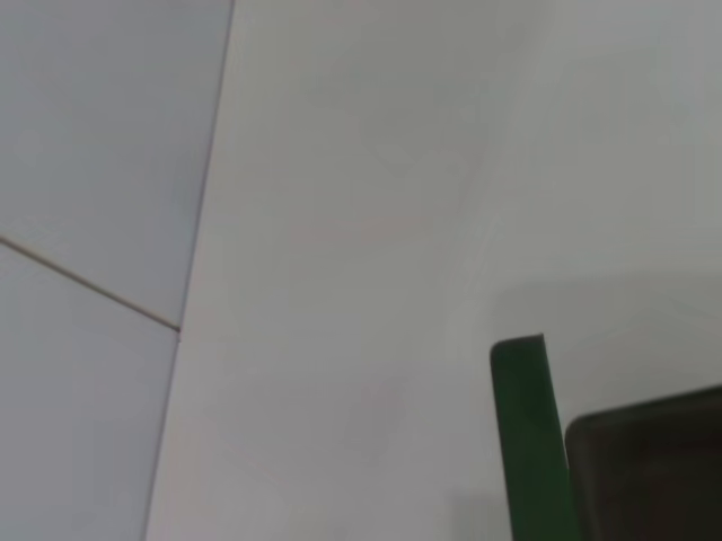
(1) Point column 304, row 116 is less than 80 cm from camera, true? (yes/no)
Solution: yes
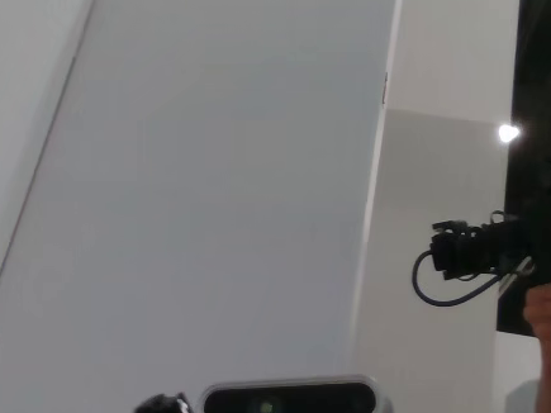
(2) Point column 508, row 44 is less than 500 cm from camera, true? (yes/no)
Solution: yes
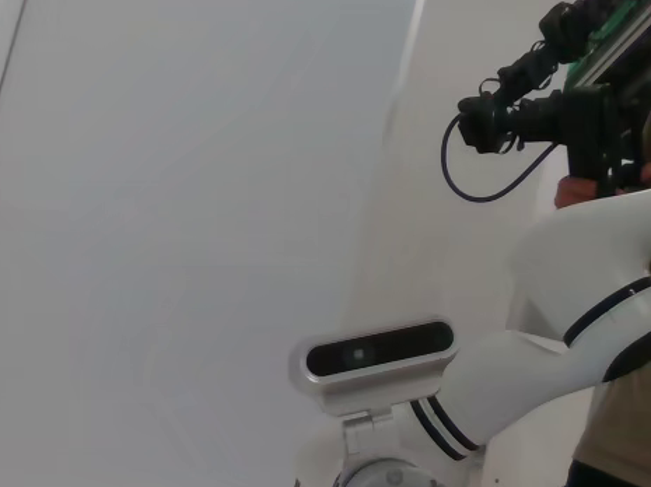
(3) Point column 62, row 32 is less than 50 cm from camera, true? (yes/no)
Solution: no
